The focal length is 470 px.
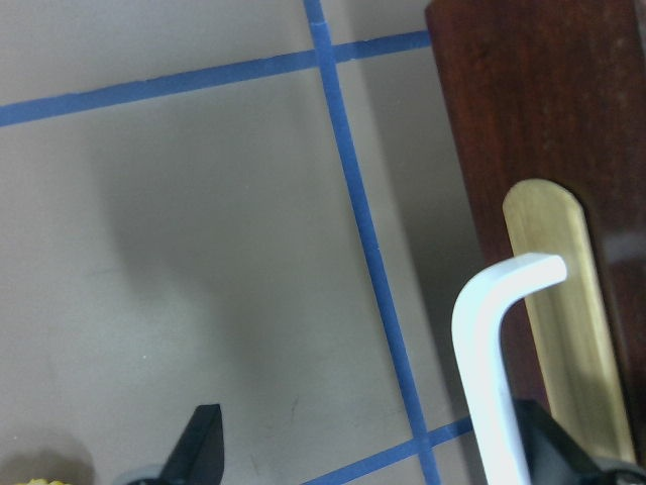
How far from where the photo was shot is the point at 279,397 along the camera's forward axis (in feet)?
0.88

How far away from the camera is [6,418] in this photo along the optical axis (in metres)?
0.23

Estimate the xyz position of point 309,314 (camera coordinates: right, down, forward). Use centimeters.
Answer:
(-0.9, 4.1, 27.0)

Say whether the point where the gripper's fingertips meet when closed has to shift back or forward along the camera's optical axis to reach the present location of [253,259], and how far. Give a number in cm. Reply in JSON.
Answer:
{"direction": "forward", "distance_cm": 10.1}

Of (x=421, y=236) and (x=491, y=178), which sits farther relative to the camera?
(x=421, y=236)

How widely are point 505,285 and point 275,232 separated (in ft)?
0.51

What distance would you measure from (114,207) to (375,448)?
0.670ft

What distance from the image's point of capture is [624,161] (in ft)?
0.38

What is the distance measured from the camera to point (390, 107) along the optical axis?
0.28m

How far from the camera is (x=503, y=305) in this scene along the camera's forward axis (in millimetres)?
132

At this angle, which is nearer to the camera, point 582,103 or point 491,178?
point 582,103

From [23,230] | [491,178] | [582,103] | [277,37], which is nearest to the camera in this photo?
[582,103]

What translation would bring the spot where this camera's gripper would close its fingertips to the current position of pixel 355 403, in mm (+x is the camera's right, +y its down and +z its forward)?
(6, 38, 120)

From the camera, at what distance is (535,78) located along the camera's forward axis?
0.13 meters

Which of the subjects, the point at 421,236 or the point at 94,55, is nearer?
the point at 94,55

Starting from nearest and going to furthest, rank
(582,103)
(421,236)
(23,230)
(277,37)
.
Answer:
(582,103), (23,230), (277,37), (421,236)

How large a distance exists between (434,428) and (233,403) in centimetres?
12.7

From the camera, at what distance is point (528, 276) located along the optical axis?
5.29 inches

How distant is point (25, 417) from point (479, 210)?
23.9 centimetres

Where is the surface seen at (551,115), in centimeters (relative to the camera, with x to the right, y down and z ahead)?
(6.3, -3.6, 13.0)

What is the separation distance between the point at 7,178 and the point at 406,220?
0.21 m

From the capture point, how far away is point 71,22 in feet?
0.77

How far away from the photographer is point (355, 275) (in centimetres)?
27.7

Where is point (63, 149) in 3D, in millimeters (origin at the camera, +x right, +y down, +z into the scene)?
(-132, -48, 235)

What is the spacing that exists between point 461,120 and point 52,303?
0.21m

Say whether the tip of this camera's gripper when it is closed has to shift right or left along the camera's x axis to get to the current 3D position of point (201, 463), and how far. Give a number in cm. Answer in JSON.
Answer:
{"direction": "left", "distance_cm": 4.5}

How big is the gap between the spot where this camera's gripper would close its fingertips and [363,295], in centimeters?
12.2
